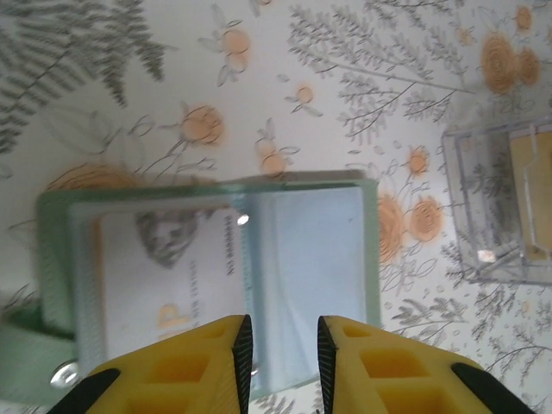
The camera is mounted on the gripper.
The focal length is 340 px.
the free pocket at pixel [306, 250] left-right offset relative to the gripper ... Right: 0.5 inches
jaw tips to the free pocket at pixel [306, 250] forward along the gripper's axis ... 2.8 inches
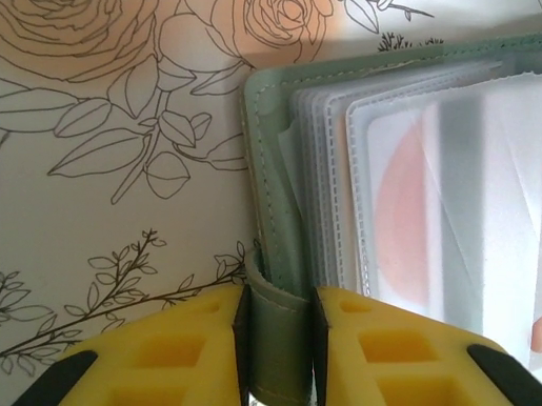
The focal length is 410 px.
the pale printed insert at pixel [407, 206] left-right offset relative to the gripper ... Right: 1.1 inches
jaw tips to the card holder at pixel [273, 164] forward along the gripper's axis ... 0.4 inches
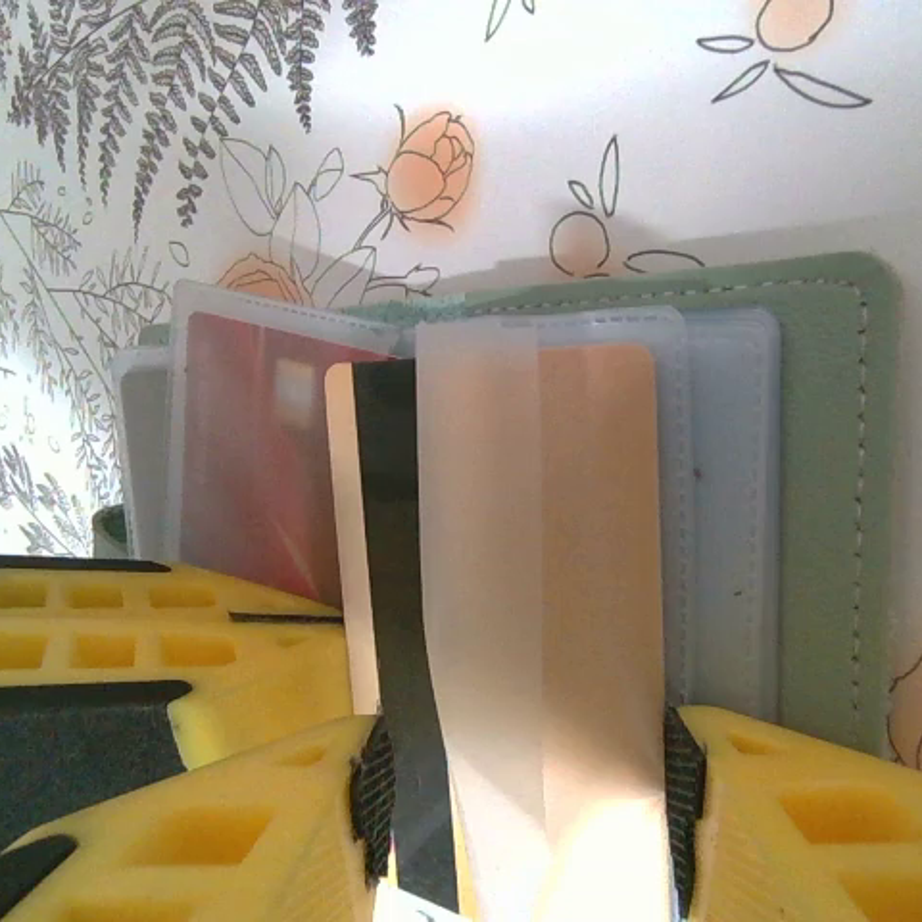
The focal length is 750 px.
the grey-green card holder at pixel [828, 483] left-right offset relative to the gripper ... Right: 1.3 inches
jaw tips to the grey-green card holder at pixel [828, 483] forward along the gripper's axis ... 0.2 inches
